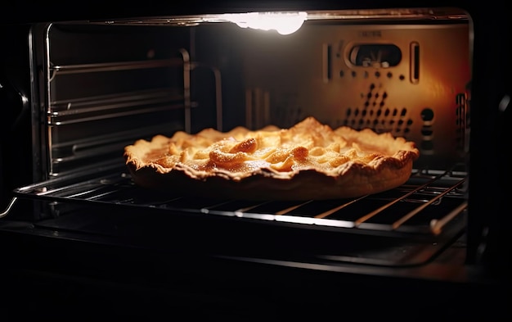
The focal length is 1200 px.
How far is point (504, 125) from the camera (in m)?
0.969
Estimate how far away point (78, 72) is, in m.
1.271
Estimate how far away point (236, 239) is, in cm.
107.3
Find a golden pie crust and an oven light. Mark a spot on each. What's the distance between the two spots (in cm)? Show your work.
Golden pie crust: at (273, 161), depth ≈ 115.0 cm
Oven light: at (269, 20), depth ≈ 115.3 cm
Gap across the image ≈ 13.6 cm
Depth gap = 115.3 − 115.0 = 0.3 cm
Straight-line distance = √(gap across the image² + depth gap²) = √(13.6² + 0.3²) = 13.6 cm
